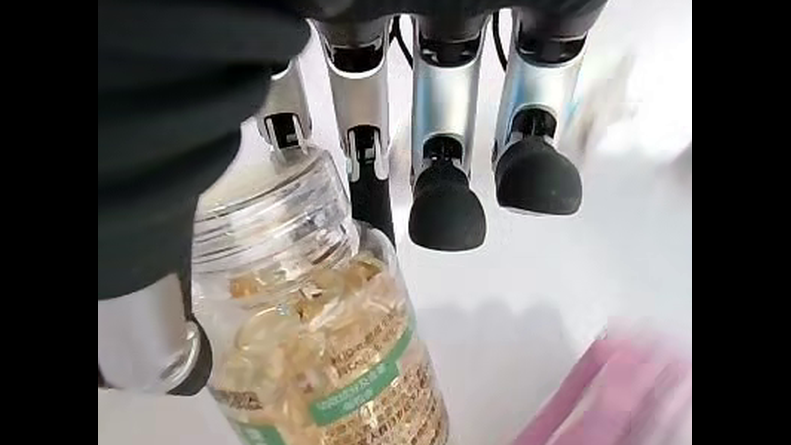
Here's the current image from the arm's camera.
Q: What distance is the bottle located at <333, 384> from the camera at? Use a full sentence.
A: Looking through the camera, the bottle located at <333, 384> is about 0.078m away.
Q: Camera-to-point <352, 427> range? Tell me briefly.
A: From the viewpoint of this photo, point <352, 427> is 0.080m away.
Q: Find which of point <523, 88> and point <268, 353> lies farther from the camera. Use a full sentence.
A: Given point <523, 88> and point <268, 353>, the farther one from the lens is point <523, 88>.
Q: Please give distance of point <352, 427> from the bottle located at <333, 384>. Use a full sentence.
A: The distance of point <352, 427> from the bottle located at <333, 384> is about 0.010m.
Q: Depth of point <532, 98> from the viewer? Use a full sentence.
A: As far as I can tell, point <532, 98> is 0.101m from the camera.
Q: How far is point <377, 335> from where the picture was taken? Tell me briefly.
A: Point <377, 335> sits 0.081m from the camera.
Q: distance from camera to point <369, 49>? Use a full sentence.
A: Seen from the camera, point <369, 49> lies at a depth of 0.095m.
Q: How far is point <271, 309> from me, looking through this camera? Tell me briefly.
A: Along the camera's viewing axis, point <271, 309> is 0.078m out.
